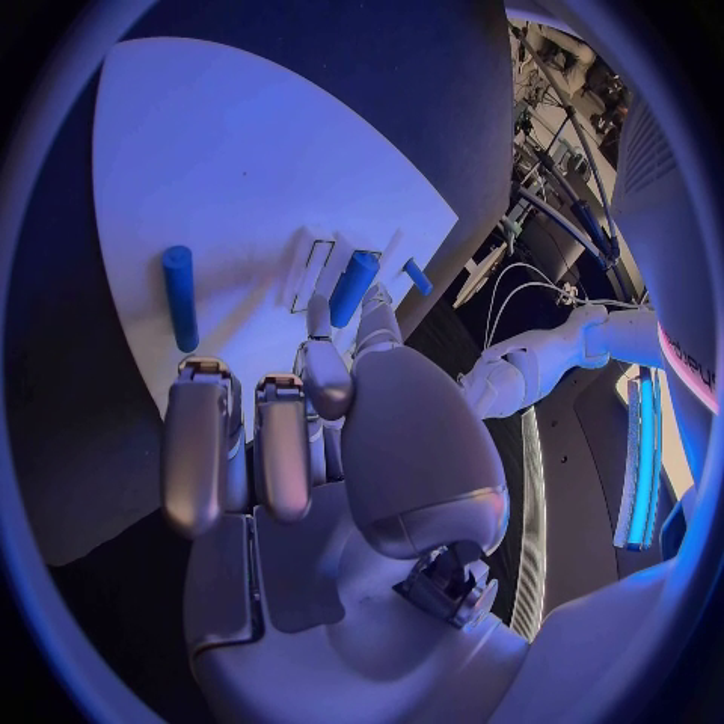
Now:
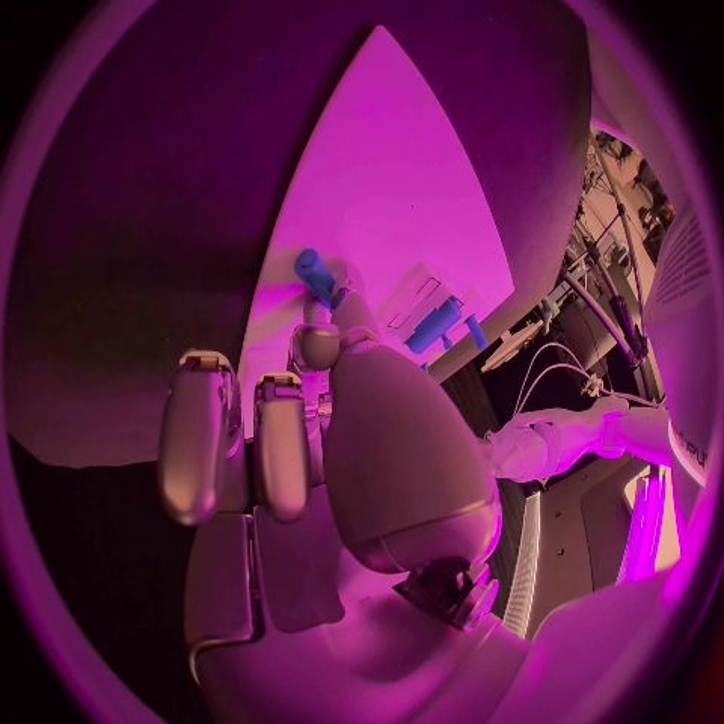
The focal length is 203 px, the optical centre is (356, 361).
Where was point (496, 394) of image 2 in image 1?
[474, 325]
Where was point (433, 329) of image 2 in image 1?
[347, 296]
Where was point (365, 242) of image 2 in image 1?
[211, 243]
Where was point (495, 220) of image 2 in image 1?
[394, 142]
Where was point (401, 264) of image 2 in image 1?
[275, 242]
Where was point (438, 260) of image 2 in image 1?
[326, 216]
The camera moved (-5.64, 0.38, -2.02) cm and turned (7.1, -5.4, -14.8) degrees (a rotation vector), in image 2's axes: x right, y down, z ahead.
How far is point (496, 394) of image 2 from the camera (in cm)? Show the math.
In image 1: (474, 325)
Lens distortion: too large to triangulate
Depth by eye ≈ 226.4 cm
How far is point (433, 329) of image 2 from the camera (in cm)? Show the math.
In image 1: (347, 296)
Lens distortion: too large to triangulate
Depth by eye ≈ 18.5 cm
